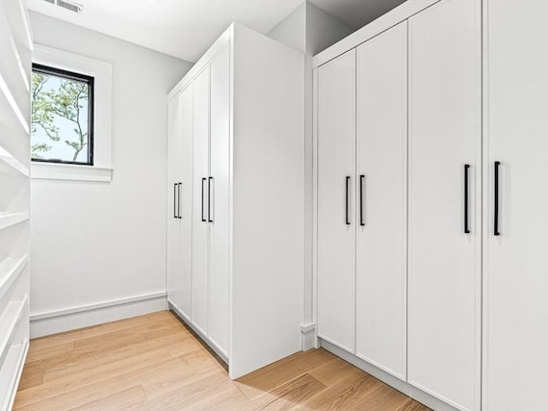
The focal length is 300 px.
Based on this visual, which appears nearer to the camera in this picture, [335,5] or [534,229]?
[534,229]

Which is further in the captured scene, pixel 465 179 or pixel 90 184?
pixel 90 184

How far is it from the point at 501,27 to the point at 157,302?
3.19m

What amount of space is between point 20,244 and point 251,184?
56.7 inches

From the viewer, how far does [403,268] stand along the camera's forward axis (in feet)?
5.40

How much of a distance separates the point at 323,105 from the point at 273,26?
0.95 m

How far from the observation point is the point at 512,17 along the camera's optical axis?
124 cm

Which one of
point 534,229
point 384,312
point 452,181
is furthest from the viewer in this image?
point 384,312

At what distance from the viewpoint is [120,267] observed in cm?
279

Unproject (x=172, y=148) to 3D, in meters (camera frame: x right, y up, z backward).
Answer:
(-0.96, 0.54, -2.89)

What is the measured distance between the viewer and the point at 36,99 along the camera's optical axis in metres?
2.49

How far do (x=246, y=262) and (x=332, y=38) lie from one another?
1854 mm

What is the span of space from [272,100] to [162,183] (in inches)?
61.3

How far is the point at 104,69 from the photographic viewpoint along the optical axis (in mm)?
2692

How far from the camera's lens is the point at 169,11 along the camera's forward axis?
2.36m

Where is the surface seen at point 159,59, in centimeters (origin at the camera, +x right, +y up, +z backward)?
(-113, 144, -301)

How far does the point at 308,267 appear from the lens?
7.26 ft

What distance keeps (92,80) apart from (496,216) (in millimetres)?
3117

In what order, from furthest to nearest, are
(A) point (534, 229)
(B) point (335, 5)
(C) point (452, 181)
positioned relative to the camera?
(B) point (335, 5), (C) point (452, 181), (A) point (534, 229)

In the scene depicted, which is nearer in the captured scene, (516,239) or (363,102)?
(516,239)

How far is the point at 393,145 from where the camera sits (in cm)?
169

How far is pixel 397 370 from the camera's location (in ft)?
5.48

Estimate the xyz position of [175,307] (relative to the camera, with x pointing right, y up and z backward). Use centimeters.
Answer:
(-90, -93, -278)
